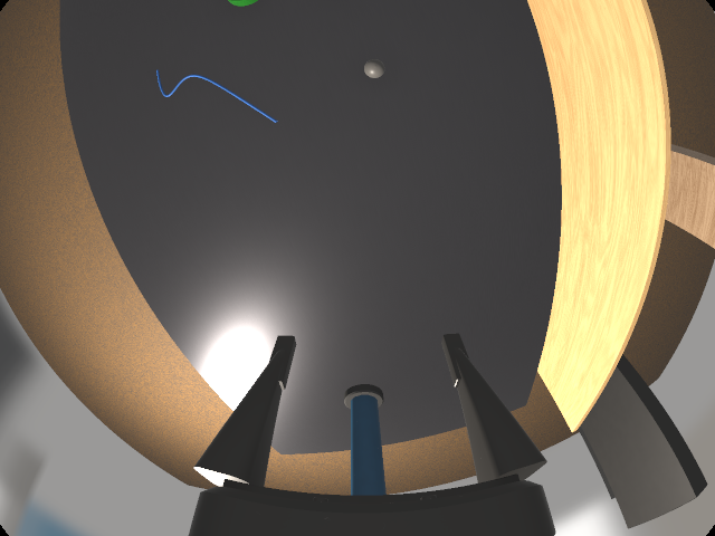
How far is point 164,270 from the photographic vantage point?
42.1 cm

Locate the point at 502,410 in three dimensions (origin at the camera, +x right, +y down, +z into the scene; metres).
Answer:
(0.063, 0.062, 0.097)

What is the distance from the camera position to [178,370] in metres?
1.578

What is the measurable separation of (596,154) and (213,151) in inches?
25.39

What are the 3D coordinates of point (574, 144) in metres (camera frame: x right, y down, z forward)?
(0.432, -0.246, 0.385)

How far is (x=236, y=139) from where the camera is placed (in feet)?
1.074

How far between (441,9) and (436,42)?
2.32 inches

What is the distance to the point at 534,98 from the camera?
0.978ft

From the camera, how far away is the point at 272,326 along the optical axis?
18.96 inches

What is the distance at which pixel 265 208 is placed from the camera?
0.378 m

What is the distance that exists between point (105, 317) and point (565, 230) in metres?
2.504

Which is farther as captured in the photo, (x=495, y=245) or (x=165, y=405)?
(x=165, y=405)

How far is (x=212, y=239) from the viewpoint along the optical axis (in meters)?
0.397

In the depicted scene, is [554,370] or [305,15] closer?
[305,15]

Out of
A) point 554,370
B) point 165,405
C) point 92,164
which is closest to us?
point 92,164

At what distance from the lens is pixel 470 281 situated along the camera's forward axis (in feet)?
1.464

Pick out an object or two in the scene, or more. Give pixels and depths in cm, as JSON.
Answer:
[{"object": "ball", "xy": [374, 68], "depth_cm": 27.0}]

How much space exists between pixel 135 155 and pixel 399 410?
781mm
